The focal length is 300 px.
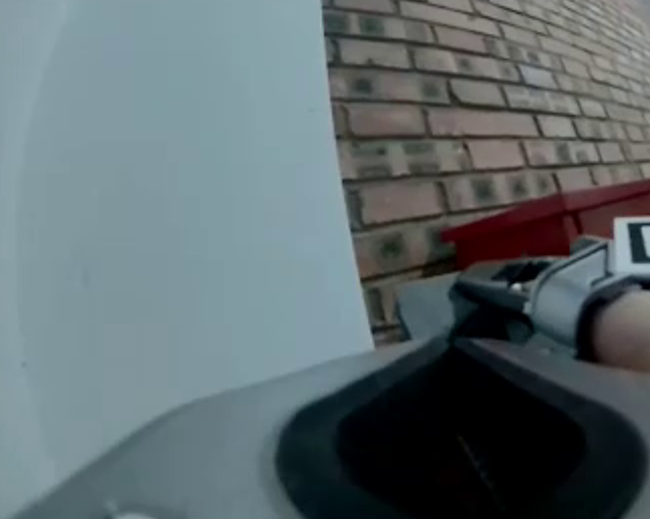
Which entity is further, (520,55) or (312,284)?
(520,55)

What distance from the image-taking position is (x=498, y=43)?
434mm

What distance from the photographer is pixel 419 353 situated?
0.340ft

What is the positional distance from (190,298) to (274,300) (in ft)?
0.152

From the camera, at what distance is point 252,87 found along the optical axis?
0.197 meters

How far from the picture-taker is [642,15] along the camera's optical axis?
0.625 meters

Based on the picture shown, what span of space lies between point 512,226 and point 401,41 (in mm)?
372

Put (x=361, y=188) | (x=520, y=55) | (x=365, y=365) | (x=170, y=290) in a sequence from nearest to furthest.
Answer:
(x=365, y=365)
(x=170, y=290)
(x=361, y=188)
(x=520, y=55)

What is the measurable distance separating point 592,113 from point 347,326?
2.415 feet

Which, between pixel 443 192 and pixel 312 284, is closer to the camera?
pixel 312 284

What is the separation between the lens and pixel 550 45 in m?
0.458

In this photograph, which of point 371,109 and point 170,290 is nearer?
point 170,290

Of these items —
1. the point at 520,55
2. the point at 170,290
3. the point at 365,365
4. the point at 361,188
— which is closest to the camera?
the point at 365,365

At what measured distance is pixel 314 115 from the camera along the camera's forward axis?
0.669 ft

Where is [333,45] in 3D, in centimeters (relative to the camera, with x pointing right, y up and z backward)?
(-0.7, 31.2, -38.9)

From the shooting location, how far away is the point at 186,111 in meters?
0.189

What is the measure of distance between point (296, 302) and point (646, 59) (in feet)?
4.886

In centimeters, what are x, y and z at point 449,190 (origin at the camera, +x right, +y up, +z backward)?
(17.0, 9.4, -38.9)

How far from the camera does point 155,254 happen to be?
0.586 feet

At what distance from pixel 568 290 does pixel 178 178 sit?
21.6cm

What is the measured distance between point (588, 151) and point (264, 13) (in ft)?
2.099

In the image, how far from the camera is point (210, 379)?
174mm

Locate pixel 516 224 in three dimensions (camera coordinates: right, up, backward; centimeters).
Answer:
(16.8, 2.6, -23.3)
